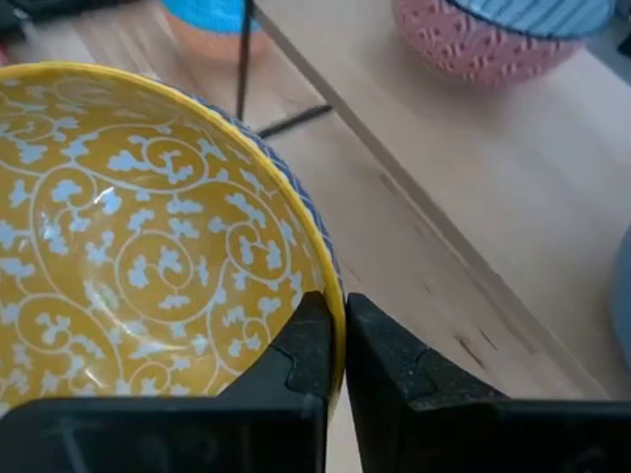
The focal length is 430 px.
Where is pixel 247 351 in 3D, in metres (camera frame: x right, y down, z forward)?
(-0.022, 0.036, 0.134)

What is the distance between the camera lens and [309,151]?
418 millimetres

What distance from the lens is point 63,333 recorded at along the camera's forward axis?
134 millimetres

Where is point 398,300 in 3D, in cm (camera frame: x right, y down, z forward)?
(7.0, 5.4, 36.0)

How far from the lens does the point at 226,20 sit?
0.389 metres

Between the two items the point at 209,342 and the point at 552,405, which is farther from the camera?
the point at 209,342

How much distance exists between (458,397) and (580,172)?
0.243m

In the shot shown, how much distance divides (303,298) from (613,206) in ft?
0.738

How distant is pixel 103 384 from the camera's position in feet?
0.440

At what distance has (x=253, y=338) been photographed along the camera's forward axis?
13.4 centimetres

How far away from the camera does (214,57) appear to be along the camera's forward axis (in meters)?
0.418

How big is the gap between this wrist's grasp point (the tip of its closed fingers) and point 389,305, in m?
0.256

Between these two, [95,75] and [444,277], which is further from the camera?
[444,277]

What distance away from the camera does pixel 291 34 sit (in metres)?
0.262

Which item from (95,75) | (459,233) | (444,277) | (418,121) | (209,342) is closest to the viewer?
(95,75)

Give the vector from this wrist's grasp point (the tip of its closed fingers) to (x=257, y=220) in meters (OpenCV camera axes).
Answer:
(-0.024, -0.024, 0.022)

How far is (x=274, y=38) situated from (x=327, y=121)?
0.578 ft

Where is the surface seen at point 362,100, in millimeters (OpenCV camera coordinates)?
(27, -78, 247)

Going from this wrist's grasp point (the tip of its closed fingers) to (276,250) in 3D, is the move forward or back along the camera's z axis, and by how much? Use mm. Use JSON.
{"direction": "forward", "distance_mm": 21}

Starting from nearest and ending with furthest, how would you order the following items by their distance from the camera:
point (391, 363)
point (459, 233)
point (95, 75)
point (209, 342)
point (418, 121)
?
1. point (391, 363)
2. point (95, 75)
3. point (209, 342)
4. point (459, 233)
5. point (418, 121)

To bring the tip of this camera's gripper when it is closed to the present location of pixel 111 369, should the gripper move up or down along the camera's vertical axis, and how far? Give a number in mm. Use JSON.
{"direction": "down", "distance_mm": 25}

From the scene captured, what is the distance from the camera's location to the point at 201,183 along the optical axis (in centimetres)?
13.3

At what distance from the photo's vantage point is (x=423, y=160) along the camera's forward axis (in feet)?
0.768

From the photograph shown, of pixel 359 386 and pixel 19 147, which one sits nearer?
pixel 359 386

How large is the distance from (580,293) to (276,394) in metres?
0.204

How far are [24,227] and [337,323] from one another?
0.342 ft

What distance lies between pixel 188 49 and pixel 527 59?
32.7 centimetres
